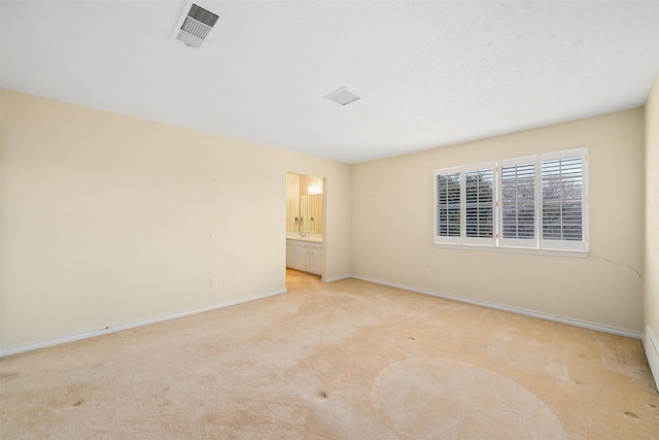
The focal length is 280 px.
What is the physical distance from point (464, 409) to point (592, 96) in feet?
10.4

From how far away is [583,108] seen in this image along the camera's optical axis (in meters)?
3.07

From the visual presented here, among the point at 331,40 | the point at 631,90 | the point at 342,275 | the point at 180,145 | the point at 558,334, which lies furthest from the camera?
the point at 342,275

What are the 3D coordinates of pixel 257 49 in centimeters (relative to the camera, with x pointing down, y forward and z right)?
(-124, 202, -52)

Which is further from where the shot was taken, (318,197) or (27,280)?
(318,197)

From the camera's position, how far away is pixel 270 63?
2.19 m

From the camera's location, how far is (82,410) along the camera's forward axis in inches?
75.5

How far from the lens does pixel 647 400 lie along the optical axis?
2031 millimetres

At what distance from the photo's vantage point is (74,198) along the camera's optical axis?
3018mm

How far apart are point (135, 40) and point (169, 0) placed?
0.57 meters

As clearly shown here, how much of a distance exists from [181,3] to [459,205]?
4286mm

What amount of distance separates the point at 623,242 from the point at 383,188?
3417 mm

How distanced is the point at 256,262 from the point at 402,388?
10.0 ft

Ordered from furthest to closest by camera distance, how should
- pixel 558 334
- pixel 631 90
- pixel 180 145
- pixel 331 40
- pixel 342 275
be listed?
pixel 342 275, pixel 180 145, pixel 558 334, pixel 631 90, pixel 331 40

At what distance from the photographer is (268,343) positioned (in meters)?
2.96

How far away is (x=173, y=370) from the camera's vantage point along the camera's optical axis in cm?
243

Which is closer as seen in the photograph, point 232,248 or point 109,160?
point 109,160

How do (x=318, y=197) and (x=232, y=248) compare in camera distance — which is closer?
(x=232, y=248)

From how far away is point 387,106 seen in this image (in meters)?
3.01

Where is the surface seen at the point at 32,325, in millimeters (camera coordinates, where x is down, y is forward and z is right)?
(1062, 2789, -3003)

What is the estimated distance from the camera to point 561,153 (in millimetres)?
3523

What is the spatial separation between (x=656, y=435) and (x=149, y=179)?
5027 mm

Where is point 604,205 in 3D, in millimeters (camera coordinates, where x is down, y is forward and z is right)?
(-170, 3244, 3239)
